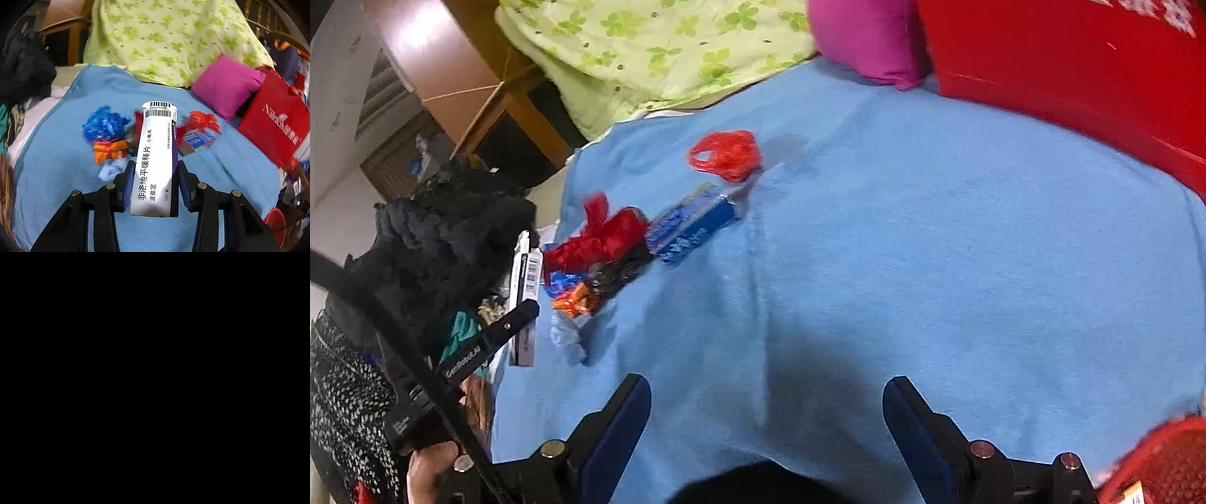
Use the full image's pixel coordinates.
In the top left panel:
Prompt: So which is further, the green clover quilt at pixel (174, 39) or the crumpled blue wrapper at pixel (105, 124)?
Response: The more distant is the green clover quilt.

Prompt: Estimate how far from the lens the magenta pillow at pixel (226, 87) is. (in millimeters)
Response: The camera is 473 millimeters from the magenta pillow at pixel (226, 87).

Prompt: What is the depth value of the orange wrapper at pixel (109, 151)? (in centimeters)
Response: Approximately 20.7 centimeters.

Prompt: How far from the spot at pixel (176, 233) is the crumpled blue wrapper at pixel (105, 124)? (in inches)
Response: They're about 9.0 inches apart.

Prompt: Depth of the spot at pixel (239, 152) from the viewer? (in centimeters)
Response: It's roughly 32.2 centimeters from the lens.

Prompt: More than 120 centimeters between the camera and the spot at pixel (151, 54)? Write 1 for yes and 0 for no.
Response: 0

